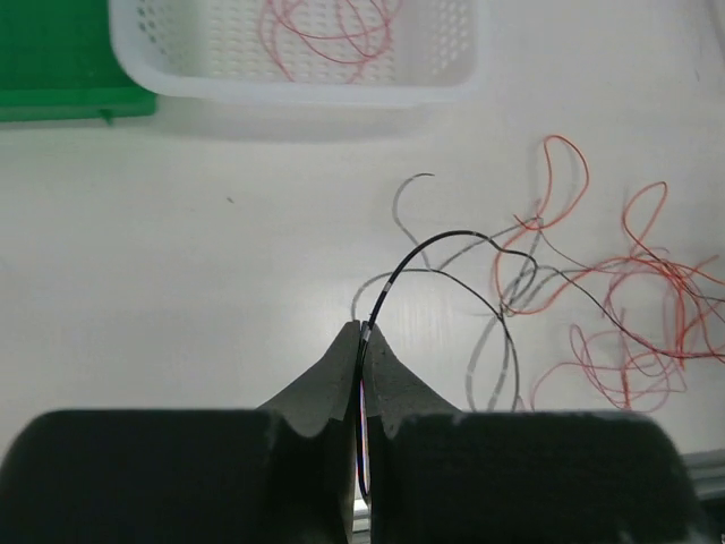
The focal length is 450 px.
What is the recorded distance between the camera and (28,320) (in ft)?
1.200

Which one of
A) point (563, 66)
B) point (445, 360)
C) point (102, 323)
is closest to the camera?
point (102, 323)

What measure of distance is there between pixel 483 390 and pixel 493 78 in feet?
1.039

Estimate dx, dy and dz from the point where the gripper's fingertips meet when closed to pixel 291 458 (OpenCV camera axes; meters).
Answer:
(-0.004, -0.002, -0.111)

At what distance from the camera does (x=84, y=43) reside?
0.384 meters

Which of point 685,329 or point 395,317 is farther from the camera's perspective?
point 685,329

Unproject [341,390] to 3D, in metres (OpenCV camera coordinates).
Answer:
(-0.002, 0.021, 0.086)

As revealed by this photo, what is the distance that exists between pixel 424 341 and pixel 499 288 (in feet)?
0.308

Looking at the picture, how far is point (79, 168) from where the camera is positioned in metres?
0.380

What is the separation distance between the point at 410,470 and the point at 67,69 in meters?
0.474

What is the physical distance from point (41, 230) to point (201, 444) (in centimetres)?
42.8

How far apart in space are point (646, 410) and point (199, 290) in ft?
1.542

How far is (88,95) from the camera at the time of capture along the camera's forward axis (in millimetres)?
327

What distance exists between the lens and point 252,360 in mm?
391

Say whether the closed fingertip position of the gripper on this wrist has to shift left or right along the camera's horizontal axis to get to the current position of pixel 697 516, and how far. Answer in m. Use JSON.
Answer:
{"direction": "right", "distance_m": 0.024}

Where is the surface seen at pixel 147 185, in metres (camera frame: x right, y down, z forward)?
(-0.180, -0.086, 0.387)

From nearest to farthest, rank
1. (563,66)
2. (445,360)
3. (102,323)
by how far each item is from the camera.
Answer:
1. (102,323)
2. (445,360)
3. (563,66)

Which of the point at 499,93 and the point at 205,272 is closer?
the point at 205,272

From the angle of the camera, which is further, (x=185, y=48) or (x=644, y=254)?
(x=644, y=254)

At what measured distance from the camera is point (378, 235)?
1.369 ft

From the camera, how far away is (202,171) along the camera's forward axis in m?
0.395

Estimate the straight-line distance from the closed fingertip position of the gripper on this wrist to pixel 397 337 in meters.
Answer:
0.270

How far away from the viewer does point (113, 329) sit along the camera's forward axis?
1.231 ft

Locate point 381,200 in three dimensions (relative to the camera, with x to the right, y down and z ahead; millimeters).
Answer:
(27, -79, 419)

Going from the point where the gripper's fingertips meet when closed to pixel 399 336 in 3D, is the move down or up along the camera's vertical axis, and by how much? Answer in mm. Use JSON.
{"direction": "down", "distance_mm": 34}

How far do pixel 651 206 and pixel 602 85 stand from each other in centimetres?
14.3

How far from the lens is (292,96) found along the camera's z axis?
0.304m
